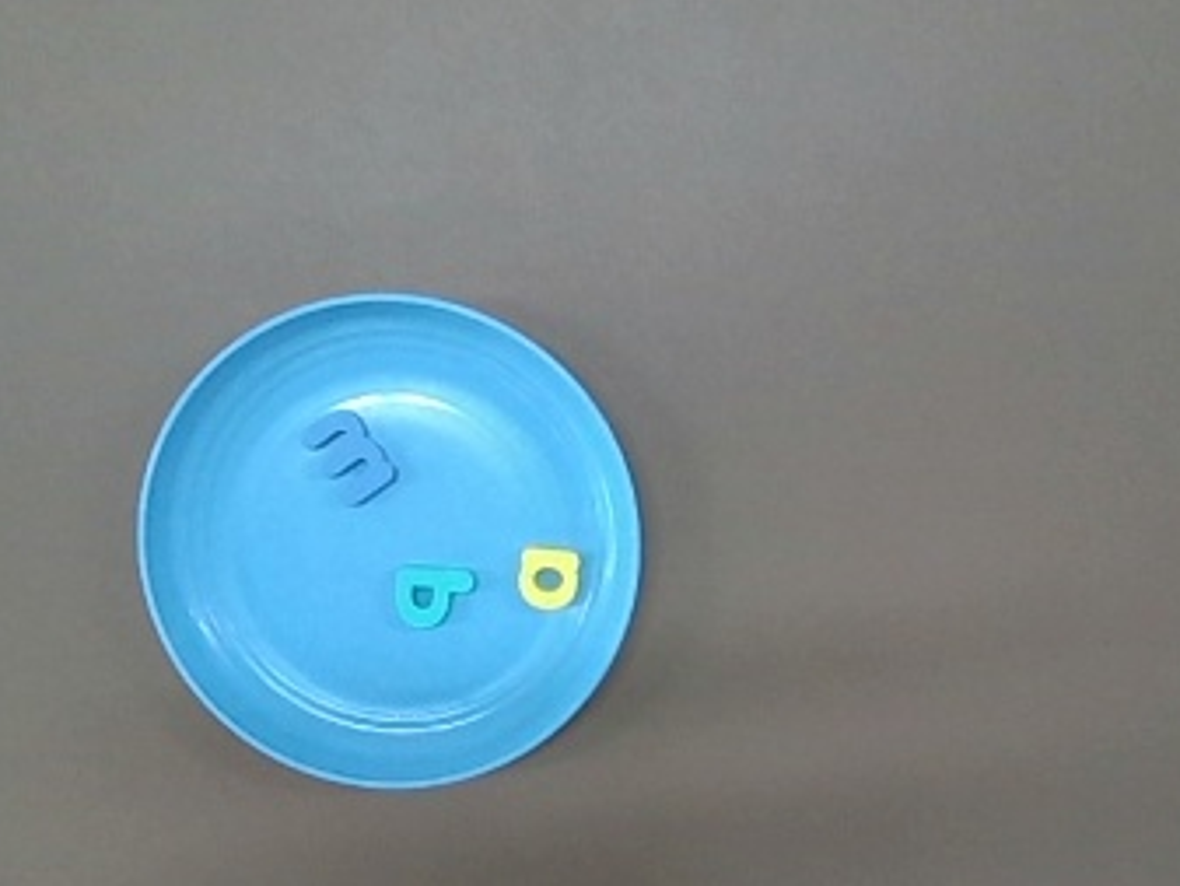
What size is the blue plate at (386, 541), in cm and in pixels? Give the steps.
True size ≈ 19.6 cm
Edges: (141, 541), (639, 541)
Size in pixels = 639 - 141 = 498 px
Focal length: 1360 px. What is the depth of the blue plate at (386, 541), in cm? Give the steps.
Distance = focal length * true size / size in pixels = 1360 * 19.6 / 498 = 53.5 cm
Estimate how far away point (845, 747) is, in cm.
58.1
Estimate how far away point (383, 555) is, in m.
0.56
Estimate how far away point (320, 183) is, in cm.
53.4
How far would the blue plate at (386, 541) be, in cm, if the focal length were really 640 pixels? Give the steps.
Distance = focal length * true size / size in pixels = 640 * 19.6 / 498 = 25.2 cm
